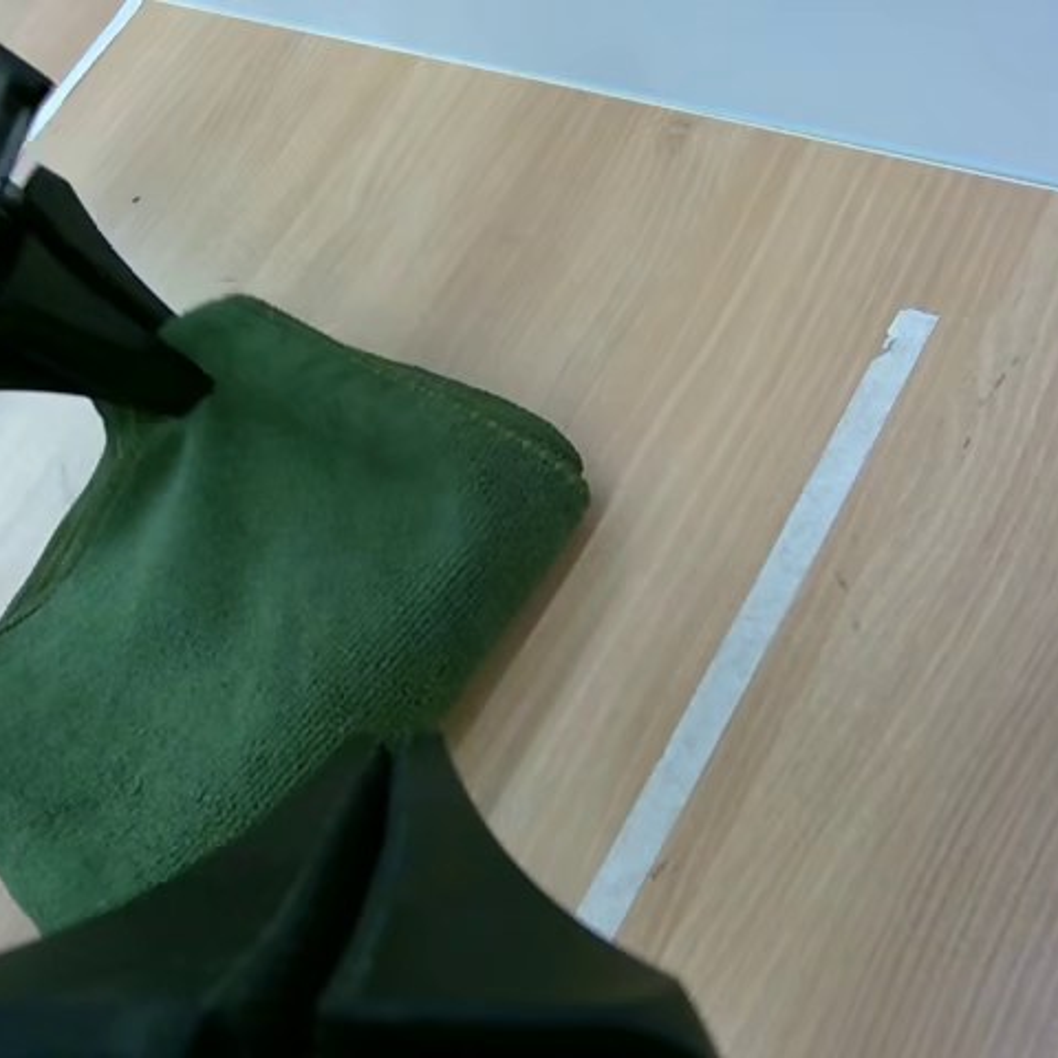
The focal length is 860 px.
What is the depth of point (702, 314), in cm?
29.3
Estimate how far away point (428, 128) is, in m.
0.364
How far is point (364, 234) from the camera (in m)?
0.352
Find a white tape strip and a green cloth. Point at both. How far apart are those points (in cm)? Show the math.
White tape strip: at (644, 836), depth ≈ 23.6 cm
Green cloth: at (281, 574), depth ≈ 26.5 cm
Offset in the image plane ≈ 12.9 cm
Depth offset = 26.5 - 23.6 = 2.9 cm
Straight-line distance = √(offset in the image plane² + depth offset²) = √(12.9² + 2.9²) = 13.2 cm
